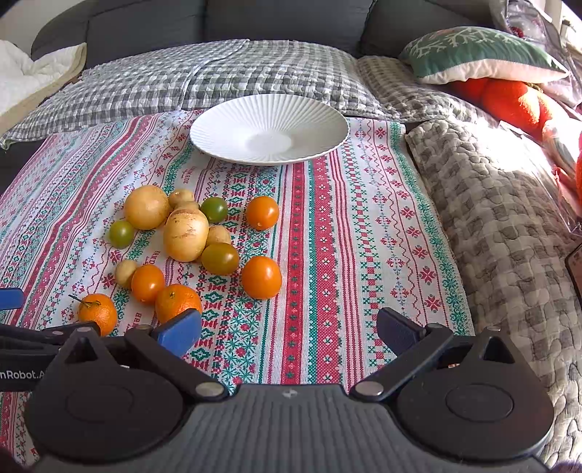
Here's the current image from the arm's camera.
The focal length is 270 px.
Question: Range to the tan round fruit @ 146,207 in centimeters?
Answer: 24.8 cm

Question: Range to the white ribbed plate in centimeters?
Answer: 37.8 cm

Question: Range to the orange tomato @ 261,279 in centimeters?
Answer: 20.4 cm

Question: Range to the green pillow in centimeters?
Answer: 33.7 cm

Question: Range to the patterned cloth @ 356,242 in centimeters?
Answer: 25.5 cm

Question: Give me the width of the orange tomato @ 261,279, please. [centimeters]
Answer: 3.2 cm

